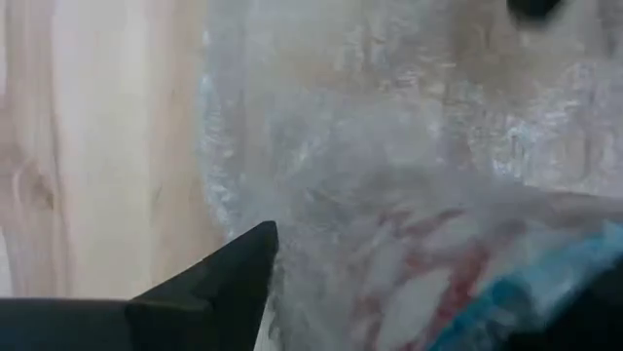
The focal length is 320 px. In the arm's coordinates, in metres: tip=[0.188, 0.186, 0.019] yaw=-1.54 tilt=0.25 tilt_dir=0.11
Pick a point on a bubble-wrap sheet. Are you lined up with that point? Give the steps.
Bubble-wrap sheet: pixel (387, 105)
Where the gripper would land: (340, 220)
Gap right in the picture ≈ 0.018 m
Gap up in the picture ≈ 0.044 m
Picture right, in the arm's axes = (cos(yaw), sin(yaw)) = (cos(-1.54), sin(-1.54)) = (0.031, -1.000)
Picture up, in the arm's axes = (-sin(yaw), cos(yaw)) = (1.000, 0.031)
Move = gap right × picture right + gap up × picture up = 0.018 × (0.031, -1.000) + 0.044 × (1.000, 0.031) = (0.045, -0.017) m
New position = tip + move = (0.188, 0.186) + (0.045, -0.017) = (0.233, 0.169) m
Distance to move = √(0.045² + (-0.017)²) = 0.048 m
Lined up (within 0.02 m)? 0.048 ≥ 0.02, so no
